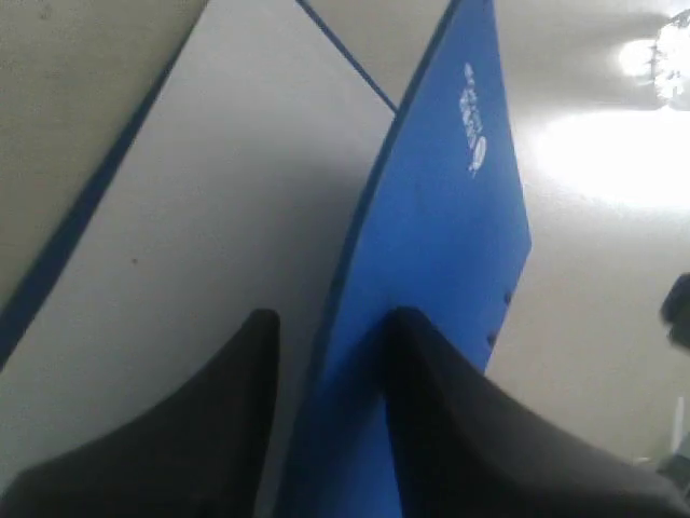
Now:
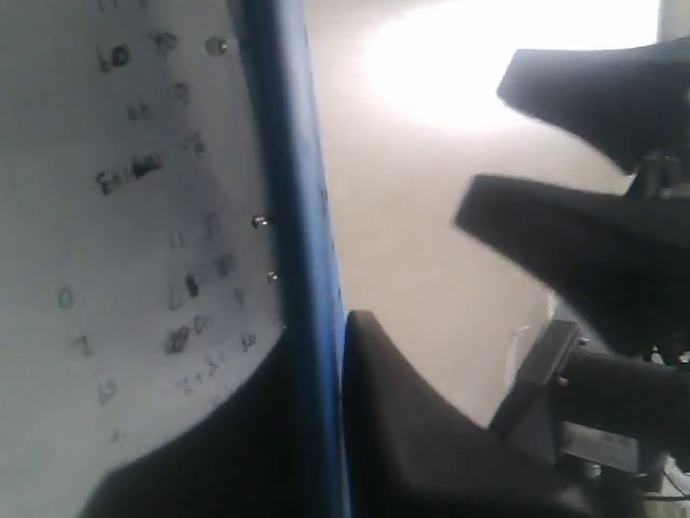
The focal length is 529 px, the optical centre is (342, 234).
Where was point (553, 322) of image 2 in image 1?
[677, 456]
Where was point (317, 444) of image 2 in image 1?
moved
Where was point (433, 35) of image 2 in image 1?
[594, 144]
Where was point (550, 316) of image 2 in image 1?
[673, 451]
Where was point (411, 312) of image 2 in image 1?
hidden
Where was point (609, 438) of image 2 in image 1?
out of view
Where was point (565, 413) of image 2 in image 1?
out of view
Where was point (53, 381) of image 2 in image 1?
hidden
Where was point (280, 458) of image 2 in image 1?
on the gripper
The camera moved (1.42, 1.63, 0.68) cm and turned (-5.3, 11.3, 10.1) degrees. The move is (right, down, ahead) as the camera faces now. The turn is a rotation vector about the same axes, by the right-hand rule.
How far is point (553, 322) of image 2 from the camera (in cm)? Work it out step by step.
Match in image 1: (677, 456)
Lens distortion: small
Without the rotation = (677, 456) rotated by (5.3, -11.3, -10.1) degrees = (564, 337)
Disparity in y = 337 − 322 = 15 px
Pixels from centre = 337 − 234 = 103 px
Depth = (focal length × move down − pixels from centre × move ahead) / disparity = (529 × 1.63 − 103 × 0.68) / 15 = (862.27 − 70.04) / 15 = 792.23 / 15 = 52.8 cm
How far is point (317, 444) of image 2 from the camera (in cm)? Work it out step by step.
Match in image 1: it moved, so can't triangulate
Estimated depth ≈ 9.6 cm
